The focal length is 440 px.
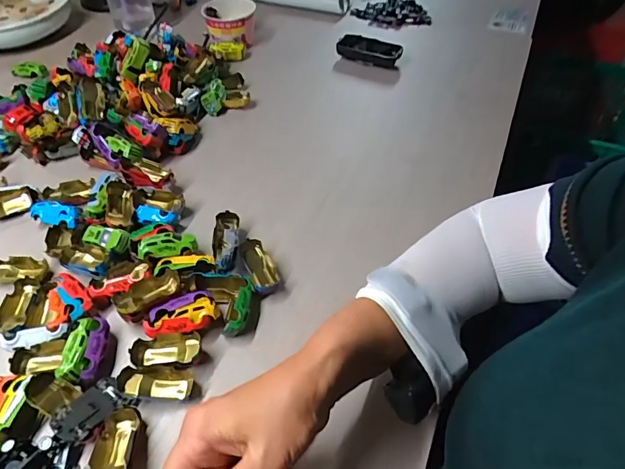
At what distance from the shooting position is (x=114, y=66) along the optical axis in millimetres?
654

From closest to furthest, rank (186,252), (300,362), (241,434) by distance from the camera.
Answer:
(241,434), (300,362), (186,252)

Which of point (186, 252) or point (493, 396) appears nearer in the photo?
point (493, 396)

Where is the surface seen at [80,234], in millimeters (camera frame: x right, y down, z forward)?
(-276, 0, 503)

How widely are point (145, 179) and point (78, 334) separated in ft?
0.71

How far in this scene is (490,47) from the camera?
2.489ft

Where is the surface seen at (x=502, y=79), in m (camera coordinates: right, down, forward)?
(0.313, -0.256, 0.755)

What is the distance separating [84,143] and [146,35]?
40.0 cm

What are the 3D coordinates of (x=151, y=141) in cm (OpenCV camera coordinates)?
(-21.4, -12.3, 56.8)

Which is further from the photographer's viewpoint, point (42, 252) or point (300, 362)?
point (42, 252)

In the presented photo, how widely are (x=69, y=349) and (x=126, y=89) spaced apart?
40.0cm

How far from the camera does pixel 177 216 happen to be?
1.700 feet

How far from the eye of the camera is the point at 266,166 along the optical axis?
2.188 ft

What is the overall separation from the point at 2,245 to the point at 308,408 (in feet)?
1.46

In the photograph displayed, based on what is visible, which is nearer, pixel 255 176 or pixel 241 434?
pixel 241 434

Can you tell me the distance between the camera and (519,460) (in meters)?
0.23

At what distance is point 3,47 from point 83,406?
0.73 metres

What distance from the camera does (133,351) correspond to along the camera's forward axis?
394mm

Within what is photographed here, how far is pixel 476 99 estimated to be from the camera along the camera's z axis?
2.446 feet

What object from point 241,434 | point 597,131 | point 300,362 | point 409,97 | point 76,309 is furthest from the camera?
point 597,131

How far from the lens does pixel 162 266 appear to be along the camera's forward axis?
1.489 ft

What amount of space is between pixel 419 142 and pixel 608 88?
77.7 centimetres

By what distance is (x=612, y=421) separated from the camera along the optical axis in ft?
0.68
